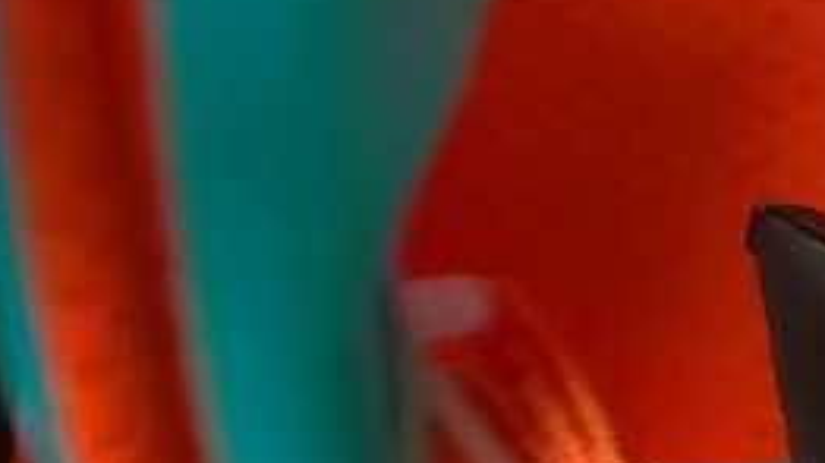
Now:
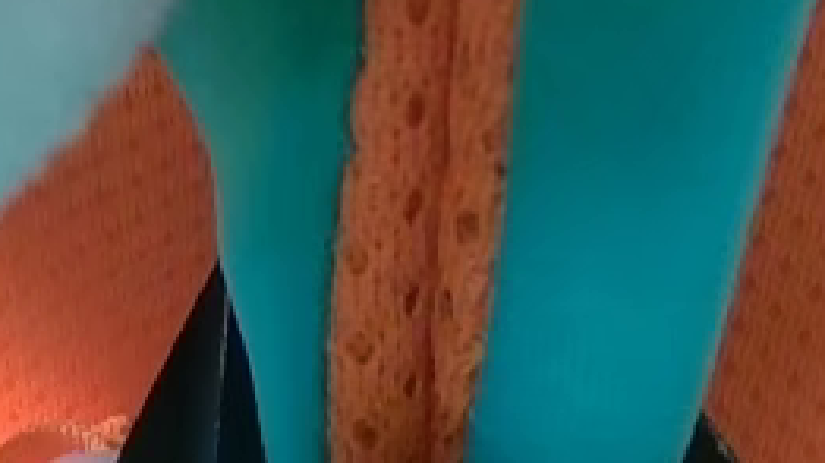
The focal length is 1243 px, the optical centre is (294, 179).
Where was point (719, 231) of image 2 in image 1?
moved
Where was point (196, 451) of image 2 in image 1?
on the gripper
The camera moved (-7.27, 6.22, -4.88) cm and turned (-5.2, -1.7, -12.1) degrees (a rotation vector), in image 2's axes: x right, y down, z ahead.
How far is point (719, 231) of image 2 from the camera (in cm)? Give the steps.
In image 1: it moved, so can't triangulate
Depth by eye ≈ 6.5 cm
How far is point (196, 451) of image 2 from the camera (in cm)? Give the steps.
In image 1: it moves with the camera, so can't triangulate
Depth by eye ≈ 8.6 cm
